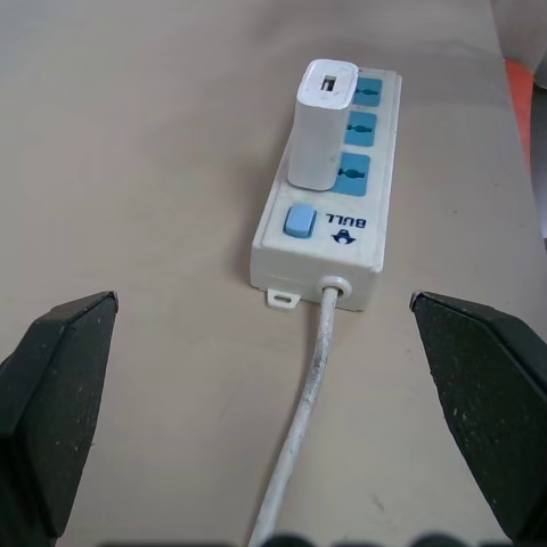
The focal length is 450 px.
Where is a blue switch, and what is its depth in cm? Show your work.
Location: (299, 220)
Endpoints: (286, 216), (313, 223)
Span in the image = sqrt((313 - 286)^2 + (223 - 216)^2) = 28 px
Real span: about 1.2 cm
Distance from the camera = focal length * real span / span in the image = 450 * 1.2 / 28 = 19.3 cm
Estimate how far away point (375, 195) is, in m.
0.214
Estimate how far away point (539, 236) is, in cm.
24.5
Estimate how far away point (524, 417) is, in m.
0.066
